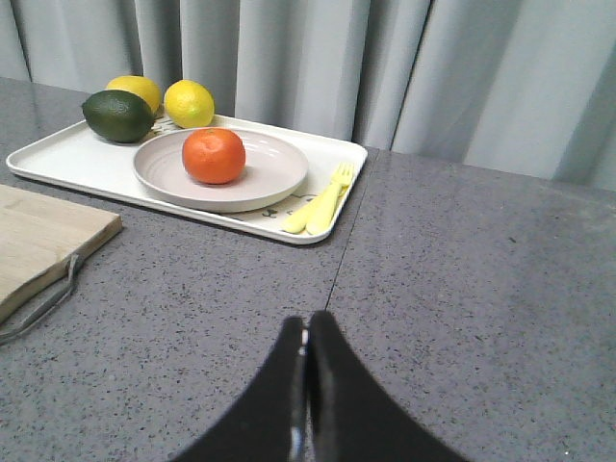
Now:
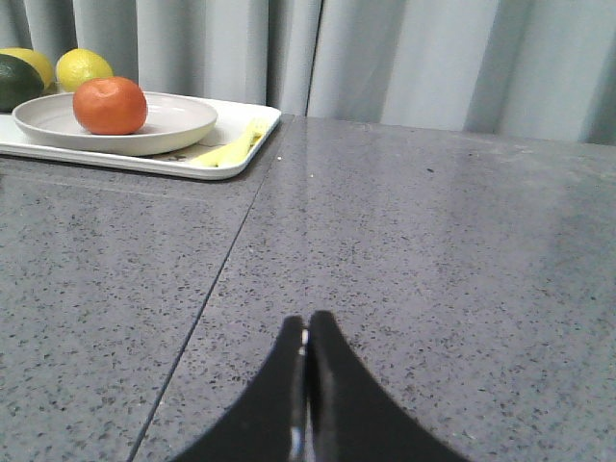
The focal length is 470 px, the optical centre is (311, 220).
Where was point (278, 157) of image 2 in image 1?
[361, 212]
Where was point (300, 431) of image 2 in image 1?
on the gripper
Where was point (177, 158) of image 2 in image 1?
[269, 213]
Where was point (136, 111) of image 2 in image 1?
[236, 164]
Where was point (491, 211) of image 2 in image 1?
[570, 306]
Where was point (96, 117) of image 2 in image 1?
[202, 171]
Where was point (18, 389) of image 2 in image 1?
out of view
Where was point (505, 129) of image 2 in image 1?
[600, 178]
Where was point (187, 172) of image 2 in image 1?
[279, 237]
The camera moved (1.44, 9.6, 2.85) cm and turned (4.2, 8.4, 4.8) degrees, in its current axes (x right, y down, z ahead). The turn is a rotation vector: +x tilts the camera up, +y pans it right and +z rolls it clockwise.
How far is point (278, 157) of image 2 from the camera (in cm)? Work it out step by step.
In image 1: (361, 212)
Lens distortion: small
With the camera's turn undone = (361, 212) rotated by (-4.2, -8.4, -4.8) degrees = (293, 245)
Disparity in y = 245 - 157 = 88 px
Pixels from centre = 245 - 220 = 25 px
Depth = (focal length · move down - pixels from centre · move ahead) / disparity = (470 · 9.6 - 25 · 2.85) / 88 = (4512 - 71.25) / 88 = 4440.75 / 88 = 50.5 cm
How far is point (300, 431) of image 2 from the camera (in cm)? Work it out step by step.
In image 1: it moves with the camera, so can't triangulate
Estimated depth ≈ 7.0 cm
